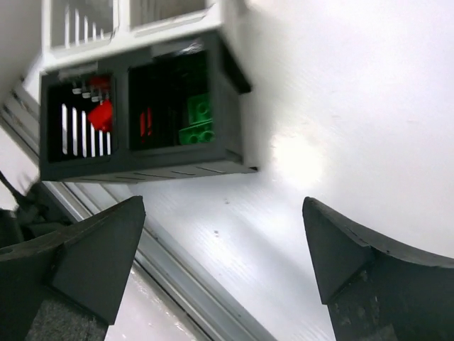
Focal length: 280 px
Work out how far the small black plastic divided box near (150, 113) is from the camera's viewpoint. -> 26.9 centimeters, roughly.
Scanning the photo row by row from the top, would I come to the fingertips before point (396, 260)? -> Yes.
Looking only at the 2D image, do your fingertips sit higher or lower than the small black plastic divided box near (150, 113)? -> In the 2D image, the fingertips appear lower than the small black plastic divided box near (150, 113).
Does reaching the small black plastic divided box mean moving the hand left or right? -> Hmm, left.
